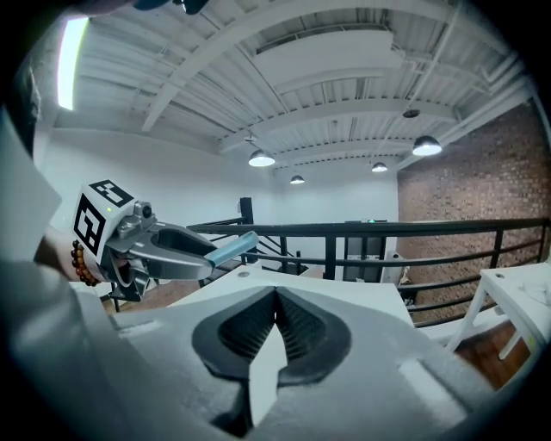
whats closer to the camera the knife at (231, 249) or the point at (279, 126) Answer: The knife at (231, 249) sits closer.
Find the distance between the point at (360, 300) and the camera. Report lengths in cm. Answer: 38 centimetres from the camera.
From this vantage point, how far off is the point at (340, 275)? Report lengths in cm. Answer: Roughly 558 centimetres.
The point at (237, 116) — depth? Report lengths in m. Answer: The point at (237, 116) sits about 2.26 metres away.
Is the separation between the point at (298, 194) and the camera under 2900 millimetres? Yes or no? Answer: no
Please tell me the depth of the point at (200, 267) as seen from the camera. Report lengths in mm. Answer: Somewhere near 136 millimetres.
